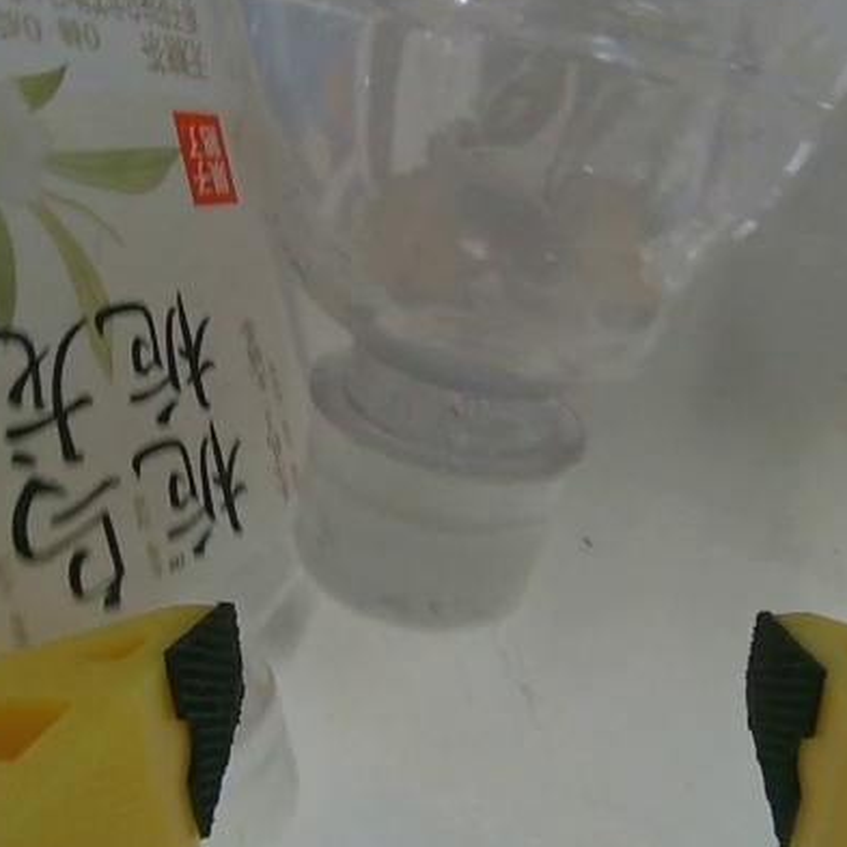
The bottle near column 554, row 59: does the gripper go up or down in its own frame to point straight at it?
Up.
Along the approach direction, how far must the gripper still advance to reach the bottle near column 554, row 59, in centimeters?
Approximately 4.3 cm.
